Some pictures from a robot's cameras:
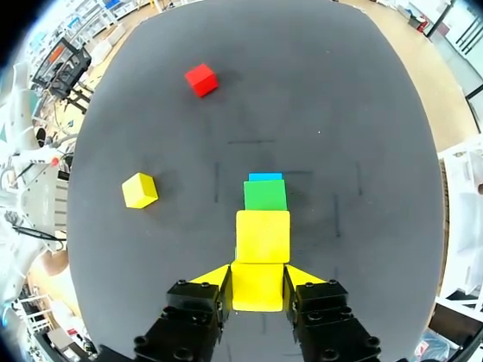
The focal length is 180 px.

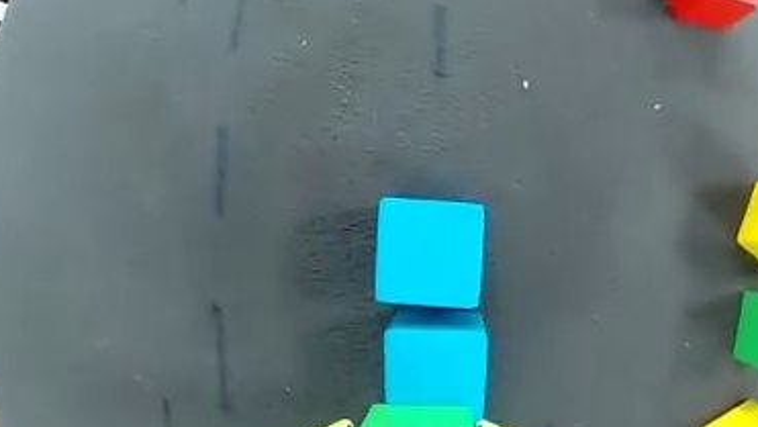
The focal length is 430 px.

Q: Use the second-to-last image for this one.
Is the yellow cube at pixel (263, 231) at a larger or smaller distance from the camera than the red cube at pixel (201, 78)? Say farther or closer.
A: closer
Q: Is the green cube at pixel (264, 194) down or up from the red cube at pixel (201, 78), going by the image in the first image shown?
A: down
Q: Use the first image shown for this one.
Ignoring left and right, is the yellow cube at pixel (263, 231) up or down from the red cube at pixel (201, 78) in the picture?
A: down
